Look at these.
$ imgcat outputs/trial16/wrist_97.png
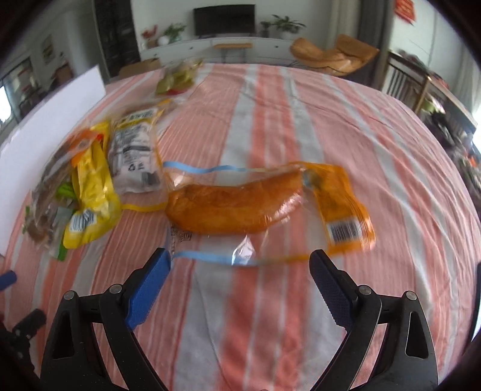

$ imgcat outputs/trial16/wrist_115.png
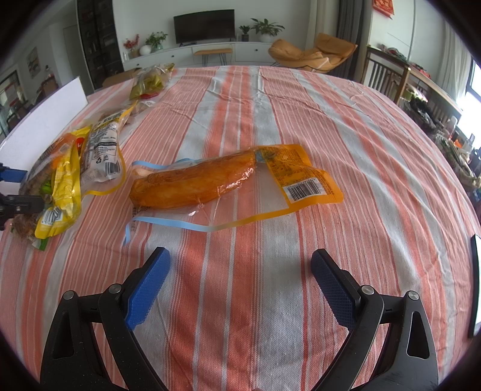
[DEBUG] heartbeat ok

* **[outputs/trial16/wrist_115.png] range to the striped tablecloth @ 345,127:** 7.9 inches
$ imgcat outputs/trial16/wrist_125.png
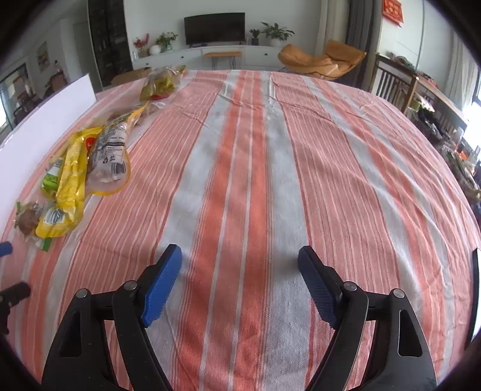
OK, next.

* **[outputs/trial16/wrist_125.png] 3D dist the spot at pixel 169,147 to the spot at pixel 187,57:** 103.8 inches
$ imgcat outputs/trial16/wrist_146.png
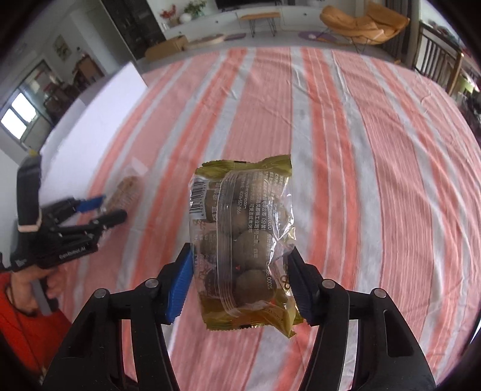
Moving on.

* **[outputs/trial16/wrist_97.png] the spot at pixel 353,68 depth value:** 45.3 inches
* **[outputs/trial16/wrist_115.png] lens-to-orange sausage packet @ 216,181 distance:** 5.2 inches
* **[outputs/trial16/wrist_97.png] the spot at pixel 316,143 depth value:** 7.0 inches
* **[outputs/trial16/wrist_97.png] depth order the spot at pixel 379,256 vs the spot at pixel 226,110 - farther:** the spot at pixel 226,110
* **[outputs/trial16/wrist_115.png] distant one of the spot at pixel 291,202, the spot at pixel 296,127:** the spot at pixel 296,127
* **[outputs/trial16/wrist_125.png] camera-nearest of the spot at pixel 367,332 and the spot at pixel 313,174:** the spot at pixel 367,332
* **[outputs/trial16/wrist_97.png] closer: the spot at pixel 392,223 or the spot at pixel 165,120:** the spot at pixel 392,223
